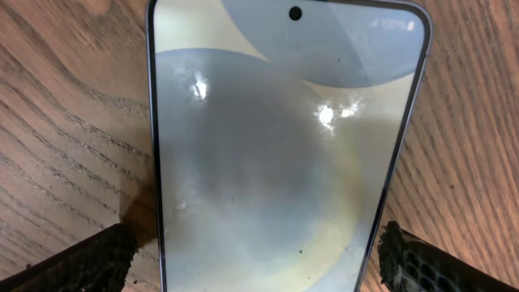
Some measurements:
Based on the hand-eye camera, up or down to aim at the phone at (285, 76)? Tell me briefly. -> That's a move up.
